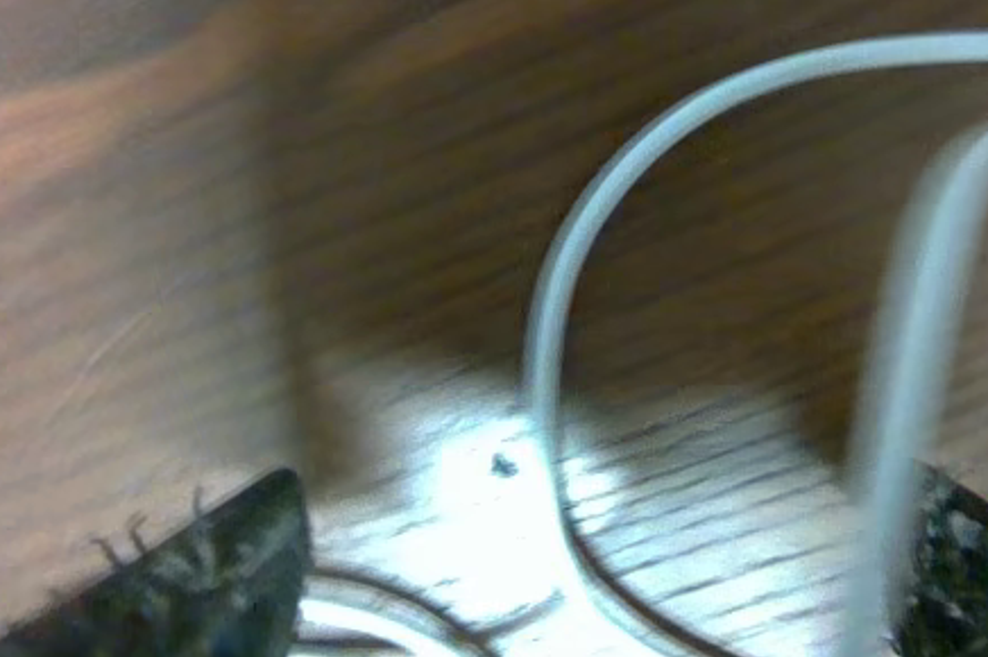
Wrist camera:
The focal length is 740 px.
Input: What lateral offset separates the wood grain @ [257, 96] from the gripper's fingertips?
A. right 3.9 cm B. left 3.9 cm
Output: B.
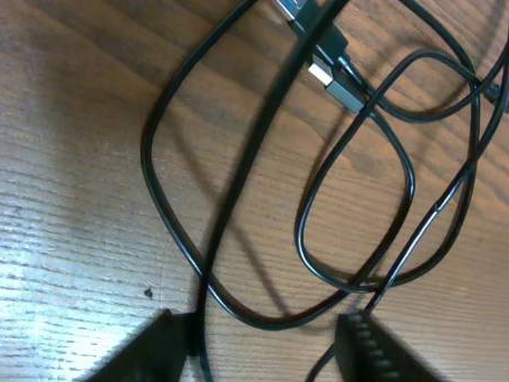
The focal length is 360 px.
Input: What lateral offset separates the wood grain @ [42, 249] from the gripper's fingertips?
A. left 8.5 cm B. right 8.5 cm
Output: A.
